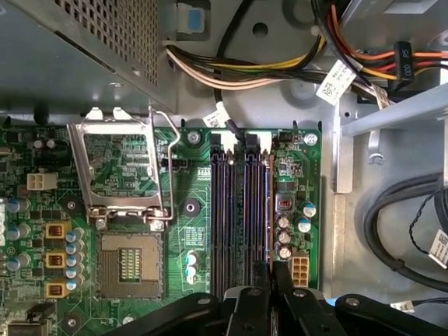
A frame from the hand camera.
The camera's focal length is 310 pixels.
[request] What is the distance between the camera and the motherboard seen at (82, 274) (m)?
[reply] approximately 0.191 meters
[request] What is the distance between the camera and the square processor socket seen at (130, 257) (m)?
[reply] approximately 0.190 meters
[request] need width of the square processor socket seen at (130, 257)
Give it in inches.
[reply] approximately 1.6 inches
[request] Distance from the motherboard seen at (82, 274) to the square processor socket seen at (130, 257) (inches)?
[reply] approximately 1.3 inches
